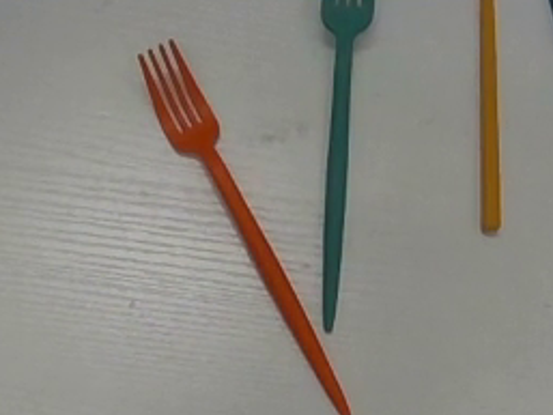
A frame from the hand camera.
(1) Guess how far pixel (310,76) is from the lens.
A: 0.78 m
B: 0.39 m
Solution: B: 0.39 m
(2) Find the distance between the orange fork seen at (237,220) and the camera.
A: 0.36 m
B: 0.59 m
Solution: A: 0.36 m
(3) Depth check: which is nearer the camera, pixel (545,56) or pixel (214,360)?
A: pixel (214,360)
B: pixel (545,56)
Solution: A: pixel (214,360)
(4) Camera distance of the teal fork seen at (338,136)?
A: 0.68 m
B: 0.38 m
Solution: B: 0.38 m
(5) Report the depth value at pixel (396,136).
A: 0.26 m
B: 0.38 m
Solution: B: 0.38 m
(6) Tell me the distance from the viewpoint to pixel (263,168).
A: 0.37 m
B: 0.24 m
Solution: A: 0.37 m
